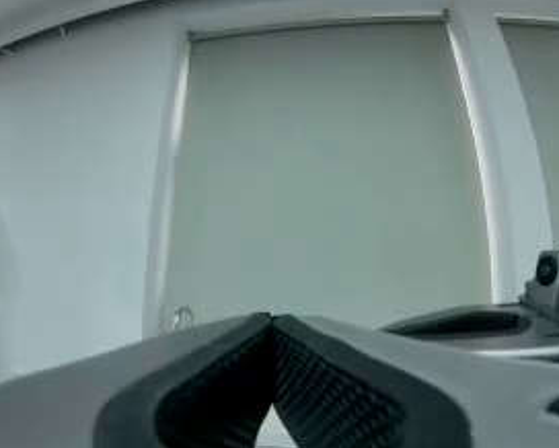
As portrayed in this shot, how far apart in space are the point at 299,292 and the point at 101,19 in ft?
7.196

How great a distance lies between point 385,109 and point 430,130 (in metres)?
0.260

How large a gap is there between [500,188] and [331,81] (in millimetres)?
1019

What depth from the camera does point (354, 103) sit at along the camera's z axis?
1520mm

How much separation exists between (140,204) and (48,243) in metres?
0.642

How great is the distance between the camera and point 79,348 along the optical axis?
1373 millimetres

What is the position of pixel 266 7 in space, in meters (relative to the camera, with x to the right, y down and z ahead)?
(-0.071, -1.231, 1.482)

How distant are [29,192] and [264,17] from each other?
1779 mm

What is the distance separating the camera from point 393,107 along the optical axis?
149.2cm

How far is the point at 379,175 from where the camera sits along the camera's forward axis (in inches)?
57.58

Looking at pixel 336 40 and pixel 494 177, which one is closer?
pixel 494 177

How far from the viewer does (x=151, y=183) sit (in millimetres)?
1423

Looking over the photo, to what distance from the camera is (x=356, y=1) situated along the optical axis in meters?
1.419

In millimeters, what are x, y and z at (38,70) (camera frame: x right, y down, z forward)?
(-1768, -1046, 1692)

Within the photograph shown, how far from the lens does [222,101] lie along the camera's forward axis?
1611mm

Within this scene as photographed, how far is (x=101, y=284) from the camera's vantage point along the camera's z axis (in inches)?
54.93

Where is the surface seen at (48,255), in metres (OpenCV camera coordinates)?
(-1.256, 0.218, 1.466)

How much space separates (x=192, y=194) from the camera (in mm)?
1561

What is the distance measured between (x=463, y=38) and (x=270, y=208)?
1.430 m

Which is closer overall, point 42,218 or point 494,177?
point 494,177
